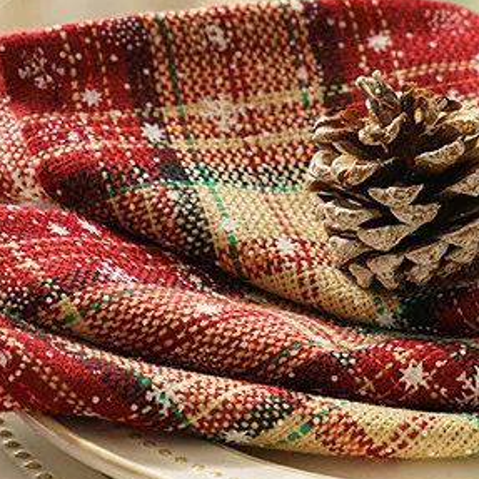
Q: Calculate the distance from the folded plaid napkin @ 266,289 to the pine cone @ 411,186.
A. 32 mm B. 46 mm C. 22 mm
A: B. 46 mm
